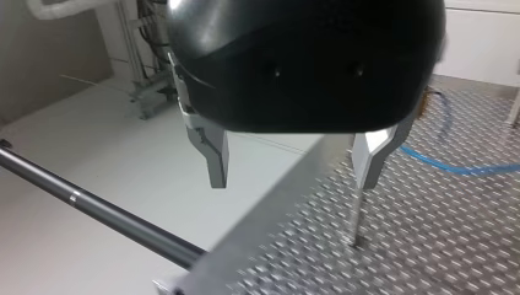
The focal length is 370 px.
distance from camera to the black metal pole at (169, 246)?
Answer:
46.9 centimeters
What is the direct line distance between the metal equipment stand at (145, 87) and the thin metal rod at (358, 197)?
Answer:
193.2 centimeters
